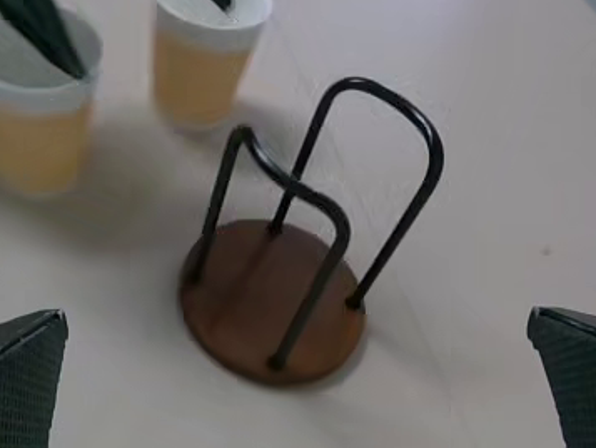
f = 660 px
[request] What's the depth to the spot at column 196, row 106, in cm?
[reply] Depth: 43.2 cm.
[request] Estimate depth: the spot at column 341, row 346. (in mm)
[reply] The spot at column 341, row 346 sits about 361 mm away.
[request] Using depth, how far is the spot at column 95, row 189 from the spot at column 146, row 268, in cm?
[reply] The distance is about 6.1 cm.
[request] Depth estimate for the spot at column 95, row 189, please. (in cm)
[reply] Roughly 38.1 cm from the viewpoint.
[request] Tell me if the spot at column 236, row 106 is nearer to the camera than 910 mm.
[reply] Yes.
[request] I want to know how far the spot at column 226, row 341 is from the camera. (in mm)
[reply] Roughly 337 mm from the viewpoint.
